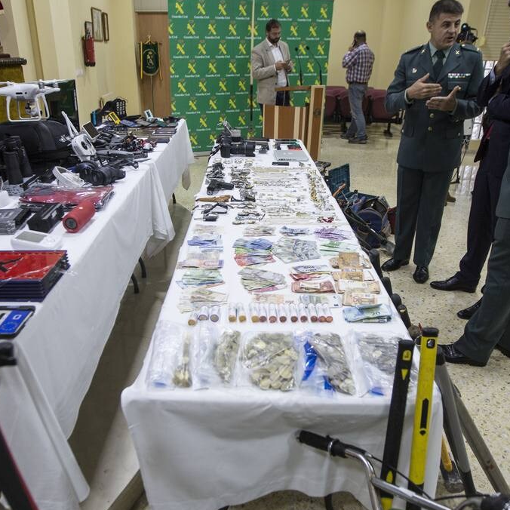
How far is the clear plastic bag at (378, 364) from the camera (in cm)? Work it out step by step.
Edges: (375, 332), (375, 396)
Real span ≈ 16.9 cm
Span in pixels = 396 - 332 = 64 px
Focal length ≈ 470 px
Distance from the camera = focal length × real span / span in pixels = 470 × 16.9 / 64 = 124.1 cm
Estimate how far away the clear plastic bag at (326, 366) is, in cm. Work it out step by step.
Edges: (333, 333), (334, 391)
Real span ≈ 15.3 cm
Span in pixels = √((334 - 333)² + (391 - 333)²) = 58 px
Distance from the camera = focal length × real span / span in pixels = 470 × 15.3 / 58 = 124.0 cm
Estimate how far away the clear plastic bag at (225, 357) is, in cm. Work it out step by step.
Edges: (235, 330), (222, 384)
Real span ≈ 15.1 cm
Span in pixels = √((235 - 222)² + (384 - 330)²) = 56 px
Distance from the camera = focal length × real span / span in pixels = 470 × 15.1 / 56 = 126.7 cm
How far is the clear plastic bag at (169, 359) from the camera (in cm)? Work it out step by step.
Edges: (168, 321), (168, 389)
Real span ≈ 18.7 cm
Span in pixels = 389 - 321 = 68 px
Distance from the camera = focal length × real span / span in pixels = 470 × 18.7 / 68 = 129.2 cm
